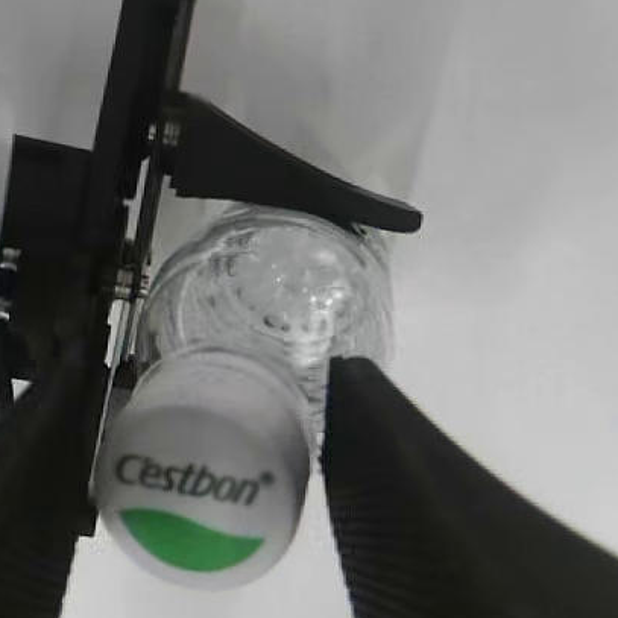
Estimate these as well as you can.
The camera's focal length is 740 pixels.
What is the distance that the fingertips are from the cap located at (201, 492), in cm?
around 1.6cm
